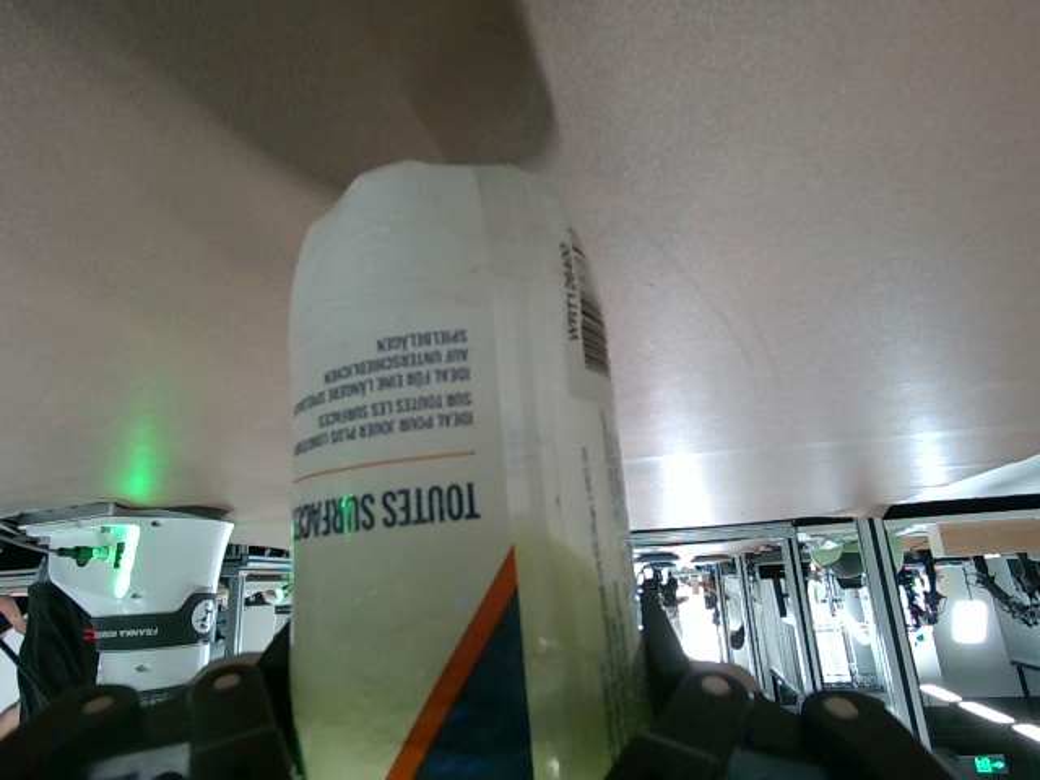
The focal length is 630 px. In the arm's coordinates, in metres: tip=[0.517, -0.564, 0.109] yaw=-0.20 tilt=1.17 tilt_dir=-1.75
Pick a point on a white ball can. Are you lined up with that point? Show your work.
White ball can: pixel (467, 621)
Going straight down, the gripper lands at: (465, 232)
Offset right in the image ≈ 0.002 m
Offset up in the image ≈ 0.063 m, ignoring height (the point only appears below the landing spot because of the viewpoint)
Image right, in the arm's axes = (cos(yaw), sin(yaw)) = (cos(-0.20), sin(-0.20)) = (0.980, -0.199)
Image up, in the arm's axes = (-sin(yaw), cos(yaw)) = (0.199, 0.980)
Move = offset right * image right + offset up * image up = 0.002 * (0.980, -0.199) + 0.063 * (0.199, 0.980) = (0.014, 0.061) m
Goal = tip + move = (0.517, -0.564) + (0.014, 0.061) = (0.531, -0.503) m
Distance to move = sqrt(0.014^2 + 0.061^2) = 0.063 m
Lined up (within 0.02 m)? 0.063 >= 0.02, so no
